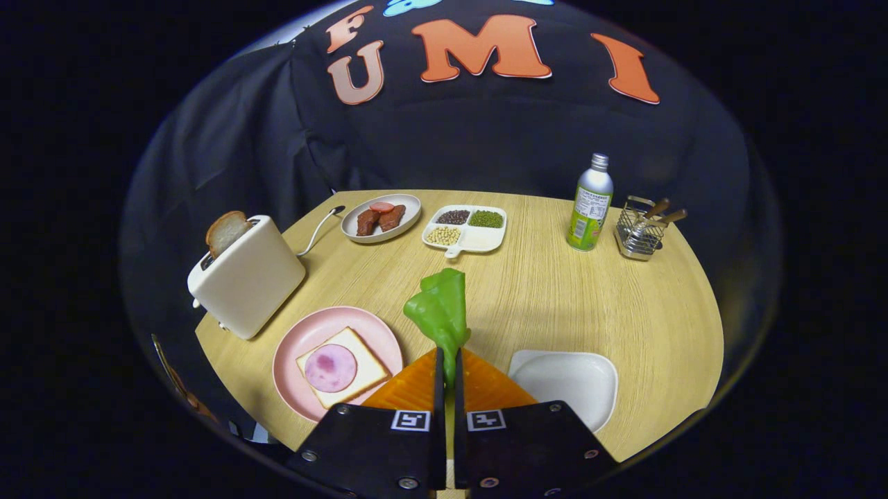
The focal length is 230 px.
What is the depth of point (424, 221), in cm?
52.7
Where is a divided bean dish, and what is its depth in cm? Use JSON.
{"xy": [458, 236], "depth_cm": 44.0}
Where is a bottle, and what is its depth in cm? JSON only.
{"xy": [596, 184], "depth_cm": 27.3}
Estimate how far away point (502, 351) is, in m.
0.257
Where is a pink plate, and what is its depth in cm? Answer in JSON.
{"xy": [331, 319], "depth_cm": 30.0}
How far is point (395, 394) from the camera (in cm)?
8.4
